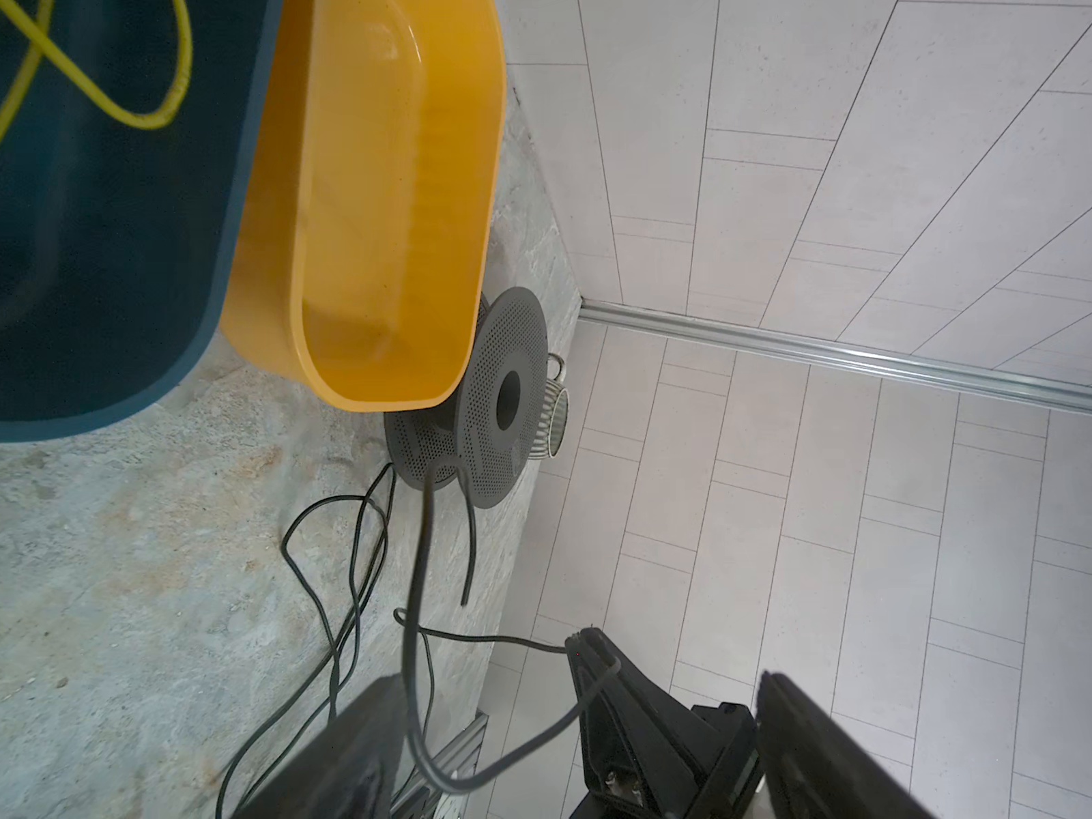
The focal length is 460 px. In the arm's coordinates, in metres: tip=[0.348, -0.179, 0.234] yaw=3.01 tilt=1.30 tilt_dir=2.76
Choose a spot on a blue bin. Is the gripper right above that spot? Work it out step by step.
Blue bin: pixel (96, 214)
Going straight down, the gripper lands: left of the picture
Error right in the picture: about 0.084 m
Error up in the picture: about 0.049 m
Picture right, in the arm's axes = (cos(yaw), sin(yaw)) = (cos(3.01), sin(3.01)) = (-0.991, 0.131)
Picture up, in the arm's axes = (-sin(yaw), cos(yaw)) = (-0.131, -0.991)
Move = error right * picture right + error up * picture up = 0.084 * (-0.991, 0.131) + 0.049 * (-0.131, -0.991) = (-0.090, -0.038) m
New position = tip + move = (0.348, -0.179) + (-0.090, -0.038) = (0.258, -0.217) m
Length of the move = sqrt((-0.090)^2 + (-0.038)^2) = 0.098 m
Lined up (within 0.02 m)? 0.098 >= 0.02, so no
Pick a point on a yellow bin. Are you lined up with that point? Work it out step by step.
Yellow bin: pixel (365, 226)
Going straight down, the gripper lands: left of the picture
Error right in the picture: about 0.232 m
Error up in the picture: about 0.001 m
Picture right, in the arm's axes = (cos(yaw), sin(yaw)) = (cos(3.01), sin(3.01)) = (-0.991, 0.131)
Picture up, in the arm's axes = (-sin(yaw), cos(yaw)) = (-0.131, -0.991)
Move = error right * picture right + error up * picture up = 0.232 * (-0.991, 0.131) + 0.001 * (-0.131, -0.991) = (-0.230, 0.029) m
New position = tip + move = (0.348, -0.179) + (-0.230, 0.029) = (0.118, -0.150) m
Length of the move = sqrt((-0.230)^2 + 0.029^2) = 0.232 m
Lined up (within 0.02 m)? 0.232 >= 0.02, so no
